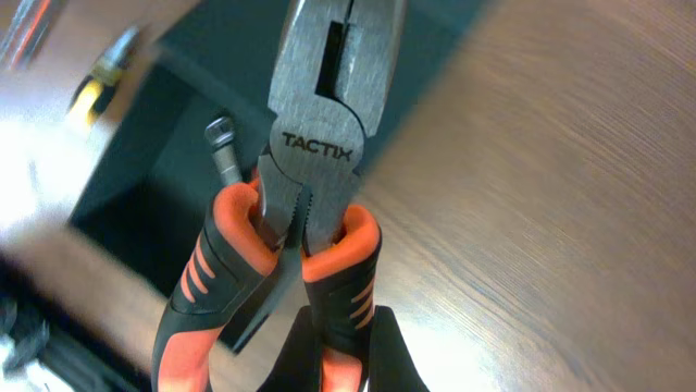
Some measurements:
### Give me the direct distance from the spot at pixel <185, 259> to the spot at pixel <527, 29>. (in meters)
Around 0.412 m.

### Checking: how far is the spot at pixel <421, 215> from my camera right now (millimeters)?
That's 351 mm.

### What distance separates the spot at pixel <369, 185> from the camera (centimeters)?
Around 35.5 cm.

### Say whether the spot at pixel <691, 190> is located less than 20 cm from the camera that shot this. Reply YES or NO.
NO

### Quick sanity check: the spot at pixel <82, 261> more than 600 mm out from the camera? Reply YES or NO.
NO

